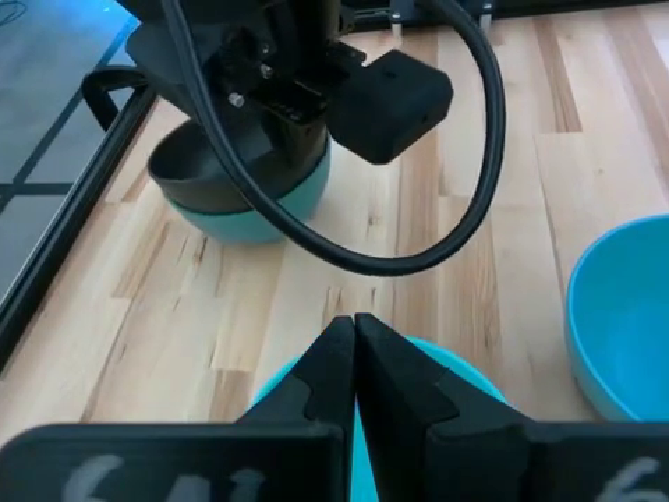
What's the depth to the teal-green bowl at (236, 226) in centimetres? 35.1 centimetres
